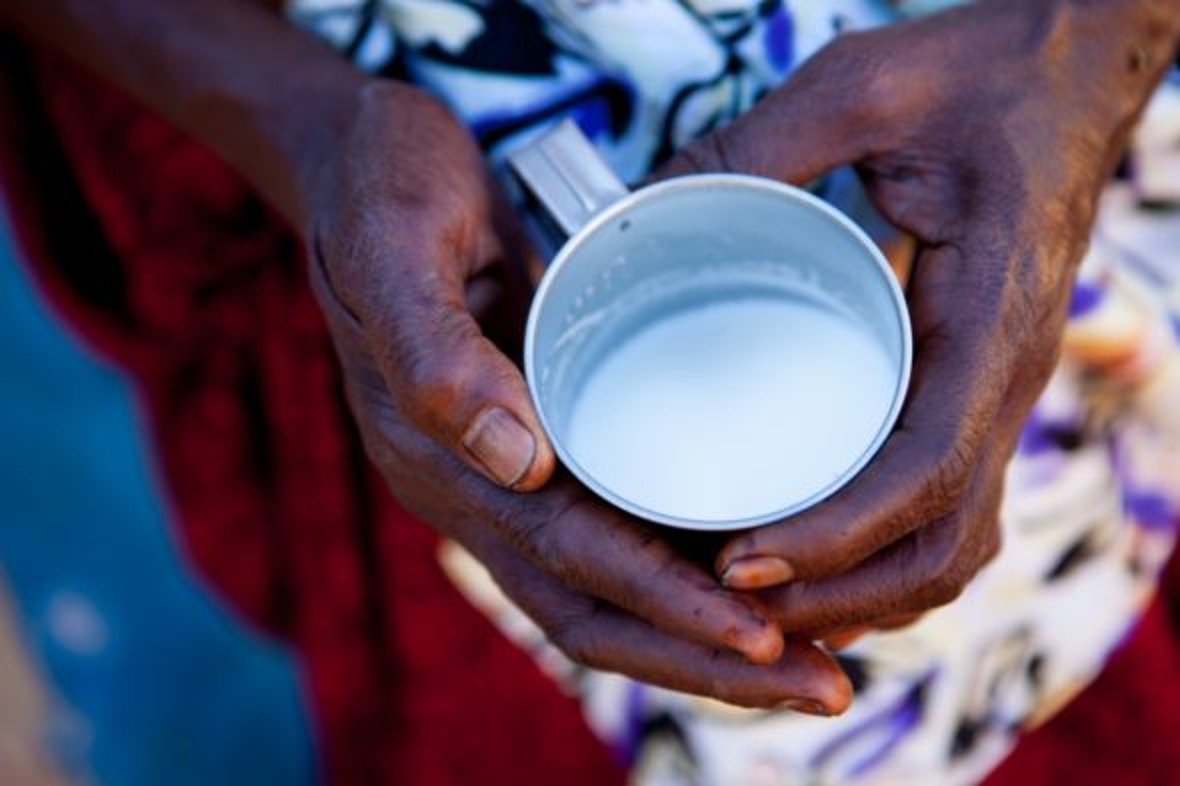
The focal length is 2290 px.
**For the metal cup, is its width over 200 millimetres?**
no

**How wide does the hand have to open to take the rim of mug located at <693, 185>? (in mm)**
84 millimetres

**The rim of mug located at <693, 185> — depth? (in mm)**
501 millimetres

